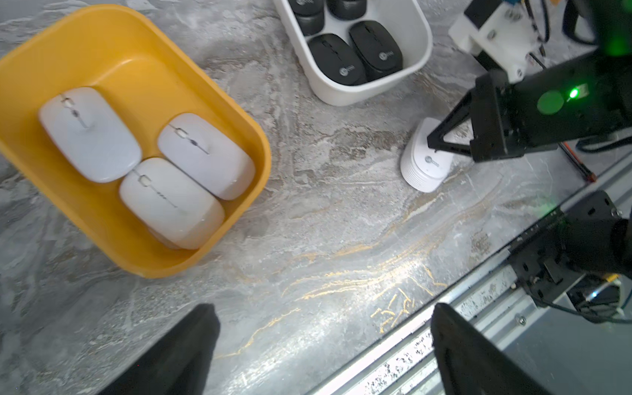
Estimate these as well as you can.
distance from the spot at (286, 389) to the yellow storage box near (188, 63) ... 0.334 m
straight-line distance the spot at (346, 13) to the spot at (153, 131) ... 0.290 m
the yellow storage box near (188, 63) depth estimate ... 0.251 m
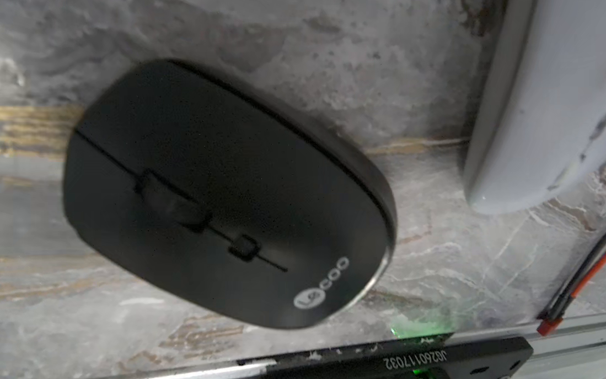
distance from the spot at (306, 63) to the black mouse near (226, 196) ... 0.041 m
straight-line distance the spot at (274, 229) to the spot at (101, 136) ... 0.044 m
the black mouse near (226, 196) depth estimate ... 0.089 m
